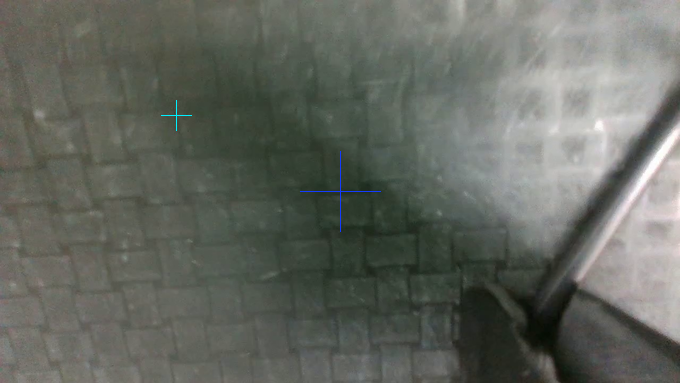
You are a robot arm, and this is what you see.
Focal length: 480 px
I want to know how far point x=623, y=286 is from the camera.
About 115 mm.
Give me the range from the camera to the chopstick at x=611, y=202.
Estimated at 108 mm.
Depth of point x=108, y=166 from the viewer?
Close to 109 mm.
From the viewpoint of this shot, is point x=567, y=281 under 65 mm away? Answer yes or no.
no
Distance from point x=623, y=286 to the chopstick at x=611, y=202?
It's about 22 mm.
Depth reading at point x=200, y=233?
About 114 mm.
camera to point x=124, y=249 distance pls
Roughly 115 mm.
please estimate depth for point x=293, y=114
Roughly 106 mm from the viewpoint.
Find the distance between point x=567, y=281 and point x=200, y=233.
That's roughly 87 mm.
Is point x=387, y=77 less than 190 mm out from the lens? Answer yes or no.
yes
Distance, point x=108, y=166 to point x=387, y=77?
approx 66 mm
